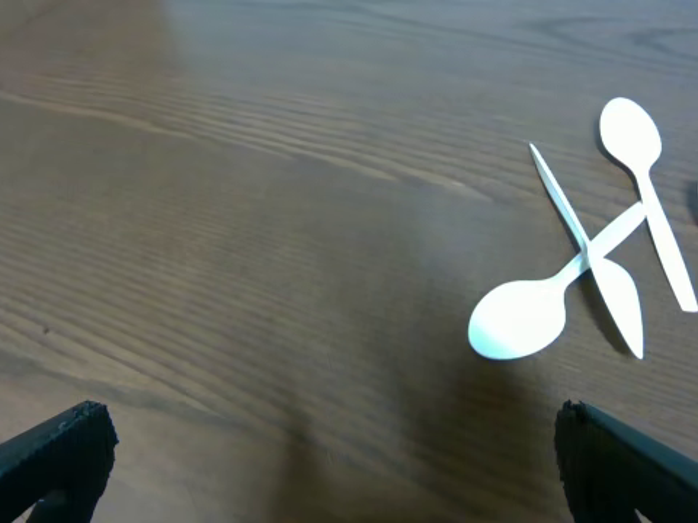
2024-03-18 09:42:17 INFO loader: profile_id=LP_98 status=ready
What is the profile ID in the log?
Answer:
LP_98
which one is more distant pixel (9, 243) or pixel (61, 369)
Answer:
pixel (9, 243)
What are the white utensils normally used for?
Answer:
Scooping and eating food
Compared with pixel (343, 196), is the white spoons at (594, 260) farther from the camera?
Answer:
no
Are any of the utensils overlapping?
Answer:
Yes, some of them cross over each other.
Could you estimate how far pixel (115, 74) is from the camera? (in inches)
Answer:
16.6
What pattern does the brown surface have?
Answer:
It has a streaky wood grain pattern.
